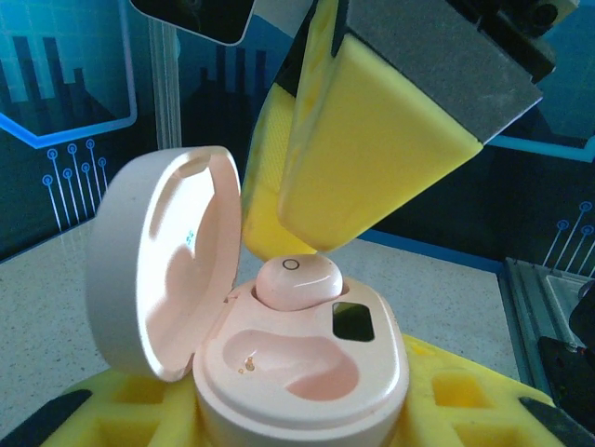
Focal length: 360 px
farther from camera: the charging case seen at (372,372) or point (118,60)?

Point (118,60).

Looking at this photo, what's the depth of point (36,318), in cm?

43.4 cm.

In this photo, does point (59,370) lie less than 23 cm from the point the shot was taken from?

No.

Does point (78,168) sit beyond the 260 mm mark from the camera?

Yes.

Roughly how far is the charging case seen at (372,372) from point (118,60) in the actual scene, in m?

0.759 m.

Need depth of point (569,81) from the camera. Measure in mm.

530 mm.

